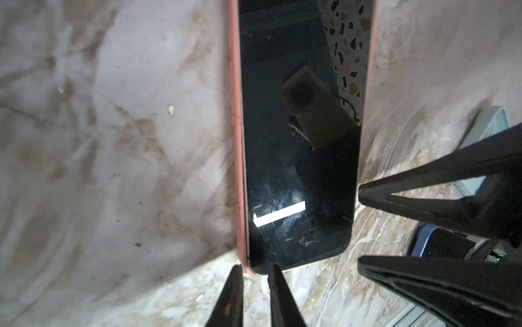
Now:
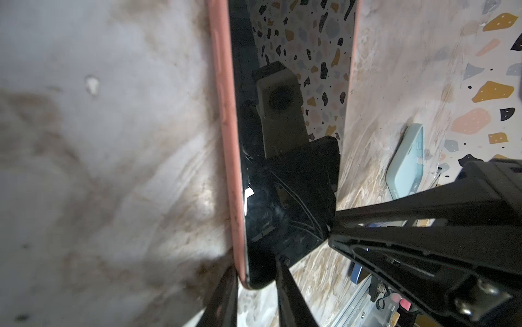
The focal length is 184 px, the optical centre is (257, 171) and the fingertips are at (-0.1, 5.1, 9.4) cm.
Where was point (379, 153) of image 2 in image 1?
[434, 144]
